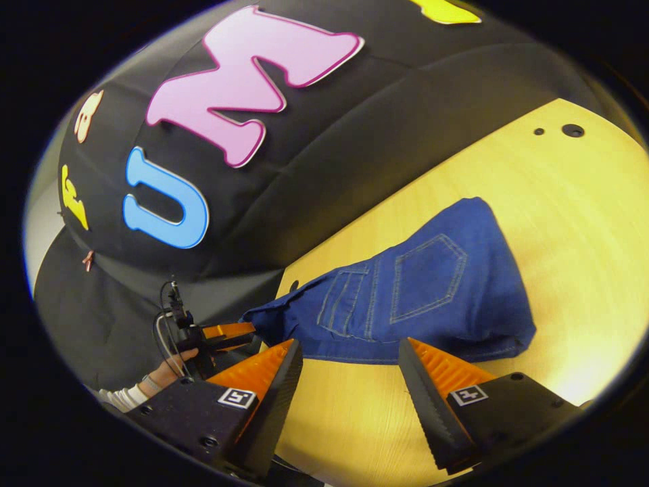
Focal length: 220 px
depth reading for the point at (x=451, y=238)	26 cm.
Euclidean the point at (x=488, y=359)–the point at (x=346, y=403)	23 cm.
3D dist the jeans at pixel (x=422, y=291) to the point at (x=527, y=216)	19 cm.
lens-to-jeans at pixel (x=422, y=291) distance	26 cm.
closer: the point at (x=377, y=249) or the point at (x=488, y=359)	The point at (x=488, y=359).
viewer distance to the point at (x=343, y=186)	46 cm.
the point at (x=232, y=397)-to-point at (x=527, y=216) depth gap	13 cm.
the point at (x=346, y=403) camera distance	26 cm.
